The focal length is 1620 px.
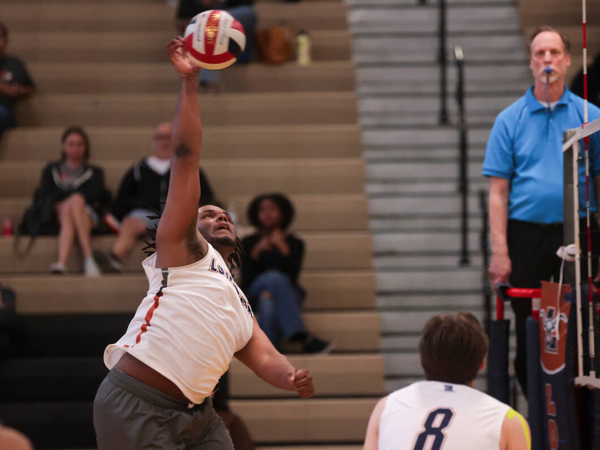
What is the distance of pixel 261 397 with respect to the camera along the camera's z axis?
12.9 m

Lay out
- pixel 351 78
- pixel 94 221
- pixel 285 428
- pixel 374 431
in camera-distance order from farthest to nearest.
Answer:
1. pixel 351 78
2. pixel 94 221
3. pixel 285 428
4. pixel 374 431

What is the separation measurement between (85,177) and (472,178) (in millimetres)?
3905

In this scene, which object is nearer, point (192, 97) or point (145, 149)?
point (192, 97)

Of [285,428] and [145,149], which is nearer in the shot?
[285,428]

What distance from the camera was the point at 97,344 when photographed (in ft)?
43.5

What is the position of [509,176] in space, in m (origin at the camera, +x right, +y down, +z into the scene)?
(1.14, -0.27, 8.80)

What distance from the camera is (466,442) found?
524cm

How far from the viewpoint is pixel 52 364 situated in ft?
41.9

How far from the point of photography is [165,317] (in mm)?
5910

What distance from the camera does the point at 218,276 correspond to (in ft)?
20.0

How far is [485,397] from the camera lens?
5476mm

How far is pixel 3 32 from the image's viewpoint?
1684 centimetres

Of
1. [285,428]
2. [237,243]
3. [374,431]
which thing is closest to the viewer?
[374,431]

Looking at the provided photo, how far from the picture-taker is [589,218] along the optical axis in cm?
774

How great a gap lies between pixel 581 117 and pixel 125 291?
20.2 feet

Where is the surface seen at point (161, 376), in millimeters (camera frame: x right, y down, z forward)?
(-498, 545, 5844)

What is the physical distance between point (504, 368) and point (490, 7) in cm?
1166

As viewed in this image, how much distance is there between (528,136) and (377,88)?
9451 mm

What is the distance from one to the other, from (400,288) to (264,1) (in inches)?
227

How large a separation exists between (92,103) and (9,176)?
72.9 inches

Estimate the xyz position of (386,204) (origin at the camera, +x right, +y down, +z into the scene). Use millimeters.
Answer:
(842, -198, 15854)

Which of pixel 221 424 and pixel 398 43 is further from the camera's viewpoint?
pixel 398 43
